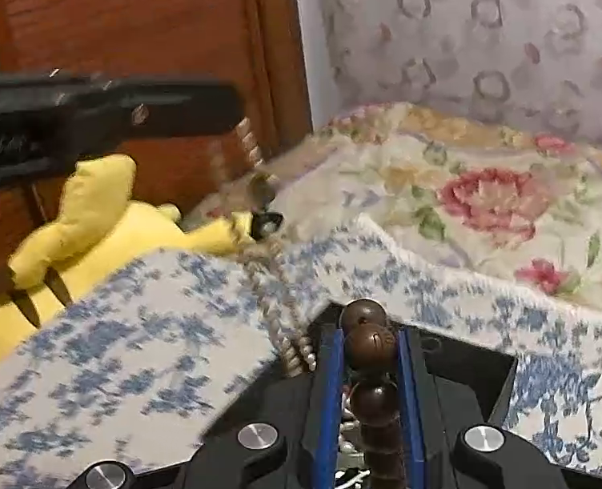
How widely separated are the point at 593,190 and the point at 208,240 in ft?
2.798

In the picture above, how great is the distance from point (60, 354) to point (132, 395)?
103mm

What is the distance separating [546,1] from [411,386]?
1.969 metres

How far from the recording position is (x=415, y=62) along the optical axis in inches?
79.47

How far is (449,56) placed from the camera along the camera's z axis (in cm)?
191.4

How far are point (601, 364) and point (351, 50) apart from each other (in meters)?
1.955

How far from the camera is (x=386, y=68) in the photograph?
6.929 ft

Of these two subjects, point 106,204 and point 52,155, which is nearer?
point 52,155

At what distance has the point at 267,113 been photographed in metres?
1.380

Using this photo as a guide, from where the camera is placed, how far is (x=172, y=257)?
510mm

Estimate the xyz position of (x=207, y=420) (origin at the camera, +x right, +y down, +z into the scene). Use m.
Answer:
(-0.067, 0.122, 0.325)

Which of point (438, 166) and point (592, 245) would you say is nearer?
point (592, 245)

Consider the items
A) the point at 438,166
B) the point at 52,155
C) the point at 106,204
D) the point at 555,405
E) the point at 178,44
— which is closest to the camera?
the point at 52,155

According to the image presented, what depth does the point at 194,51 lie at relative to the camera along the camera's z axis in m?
1.098

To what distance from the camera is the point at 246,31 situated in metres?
1.224

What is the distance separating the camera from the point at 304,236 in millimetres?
959

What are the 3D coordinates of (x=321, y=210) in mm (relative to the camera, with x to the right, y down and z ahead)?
(43, -70, 1034)

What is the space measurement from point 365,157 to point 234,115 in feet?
3.589

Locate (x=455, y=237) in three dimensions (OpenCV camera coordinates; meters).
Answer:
(0.301, -0.013, 0.934)

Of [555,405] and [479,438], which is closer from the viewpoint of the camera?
[479,438]

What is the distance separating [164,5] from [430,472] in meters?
1.126

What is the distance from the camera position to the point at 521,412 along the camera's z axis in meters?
0.282

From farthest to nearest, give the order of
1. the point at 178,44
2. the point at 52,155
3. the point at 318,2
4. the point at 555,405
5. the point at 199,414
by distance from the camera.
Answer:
the point at 318,2 → the point at 178,44 → the point at 199,414 → the point at 555,405 → the point at 52,155
